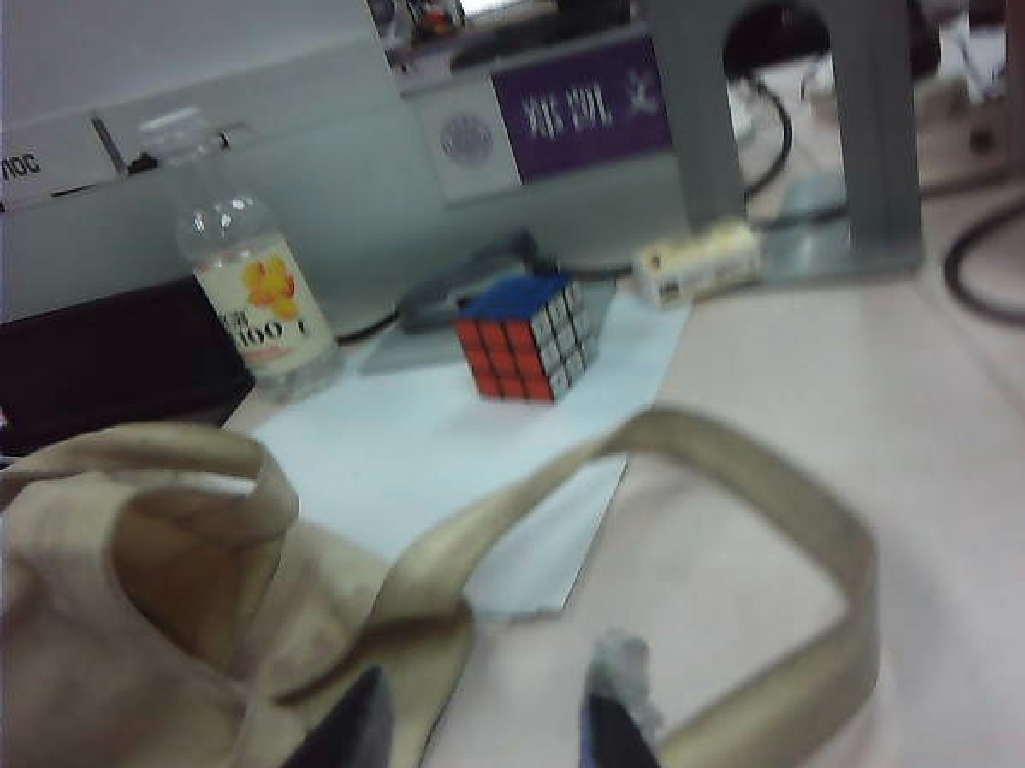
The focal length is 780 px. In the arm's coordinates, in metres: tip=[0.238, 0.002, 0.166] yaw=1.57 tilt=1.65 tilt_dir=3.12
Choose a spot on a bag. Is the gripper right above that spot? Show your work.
Bag: at (189, 625)
Spot straight below the gripper: below the image
Error right in the image ≈ -0.180 m
Error up in the image ≈ 0.160 m
Image right, in the arm's axes = (cos(yaw), sin(yaw)) = (cos(1.57), sin(1.57)) = (0.001, 1.000)
Image up, in the arm's axes = (-sin(yaw), cos(yaw)) = (-1.000, 0.001)
Move = error right × image right + error up × image up = -0.180 × (0.001, 1.000) + 0.160 × (-1.000, 0.001) = (-0.160, -0.180) m
New position = tip + move = (0.238, 0.002) + (-0.160, -0.180) = (0.078, -0.178) m
Distance to move = √((-0.160)² + (-0.180)²) = 0.241 m
Lined up (within 0.02 m)? 0.241 ≥ 0.02, so no
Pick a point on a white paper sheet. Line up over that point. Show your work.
White paper sheet: at (385, 454)
Spot straight below the gripper: below the image
Error right in the image ≈ -0.150 m
Error up in the image ≈ 0.322 m
Image right, in the arm's axes = (cos(yaw), sin(yaw)) = (cos(1.57), sin(1.57)) = (0.001, 1.000)
Image up, in the arm's axes = (-sin(yaw), cos(yaw)) = (-1.000, 0.001)
Move = error right × image right + error up × image up = -0.150 × (0.001, 1.000) + 0.322 × (-1.000, 0.001) = (-0.322, -0.150) m
New position = tip + move = (0.238, 0.002) + (-0.322, -0.150) = (-0.084, -0.148) m
Distance to move = √((-0.322)² + (-0.150)²) = 0.355 m
Lined up before moving (within 0.02 m)? 0.355 ≥ 0.02, so no
